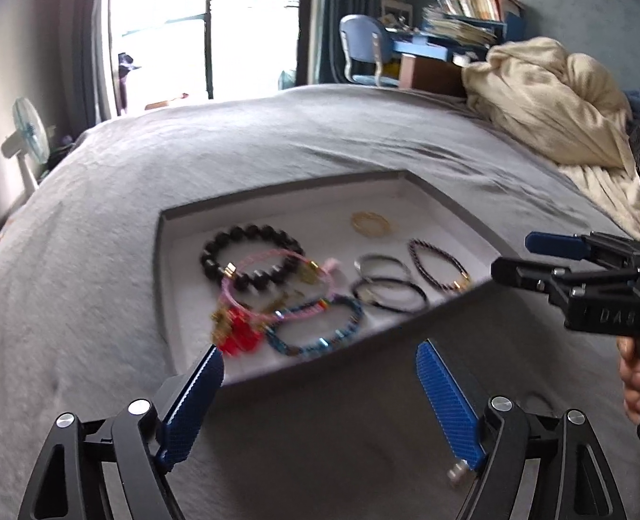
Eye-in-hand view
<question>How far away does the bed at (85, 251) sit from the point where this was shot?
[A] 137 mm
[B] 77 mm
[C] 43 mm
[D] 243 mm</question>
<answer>[D]</answer>
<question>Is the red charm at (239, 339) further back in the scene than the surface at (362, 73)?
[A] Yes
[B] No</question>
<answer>[B]</answer>
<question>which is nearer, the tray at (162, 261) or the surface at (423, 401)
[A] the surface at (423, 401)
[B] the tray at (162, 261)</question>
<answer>[A]</answer>
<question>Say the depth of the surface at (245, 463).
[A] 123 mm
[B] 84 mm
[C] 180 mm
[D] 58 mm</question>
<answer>[A]</answer>
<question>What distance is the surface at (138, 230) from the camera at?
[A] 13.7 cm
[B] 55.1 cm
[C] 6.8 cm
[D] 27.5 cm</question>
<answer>[D]</answer>
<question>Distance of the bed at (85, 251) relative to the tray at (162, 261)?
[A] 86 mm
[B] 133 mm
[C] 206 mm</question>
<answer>[B]</answer>
